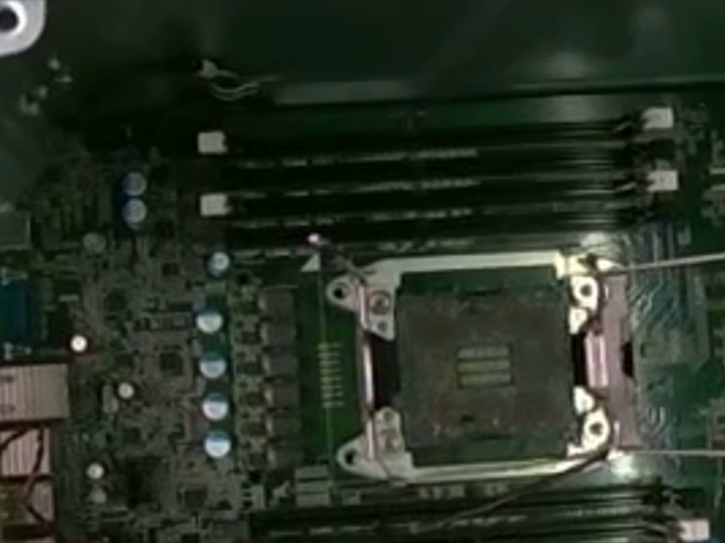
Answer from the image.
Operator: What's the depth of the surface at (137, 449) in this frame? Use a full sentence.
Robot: The distance between the lens and the surface at (137, 449) is 0.351 m.
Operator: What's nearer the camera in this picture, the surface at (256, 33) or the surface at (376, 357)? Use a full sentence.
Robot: Comparing how far the surface at (256, 33) and the surface at (376, 357) are from the camera, the nearer is the surface at (256, 33).
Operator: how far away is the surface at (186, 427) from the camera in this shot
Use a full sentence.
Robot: The photo places the surface at (186, 427) at a depth of 0.354 m.
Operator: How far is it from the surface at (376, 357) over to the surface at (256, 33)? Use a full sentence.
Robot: A straight line from the surface at (376, 357) to the surface at (256, 33) would be 0.133 m long.
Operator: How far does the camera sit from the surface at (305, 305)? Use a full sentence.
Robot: In camera coordinates, the surface at (305, 305) has a depth of 0.364 m.
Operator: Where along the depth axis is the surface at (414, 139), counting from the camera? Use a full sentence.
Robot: Looking through the camera, the surface at (414, 139) is about 0.372 m away.
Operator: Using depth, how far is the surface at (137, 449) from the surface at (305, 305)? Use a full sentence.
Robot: As the crow flies, the surface at (137, 449) to the surface at (305, 305) is 0.074 m.
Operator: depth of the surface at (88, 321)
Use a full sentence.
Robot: Looking through the camera, the surface at (88, 321) is about 0.353 m away.
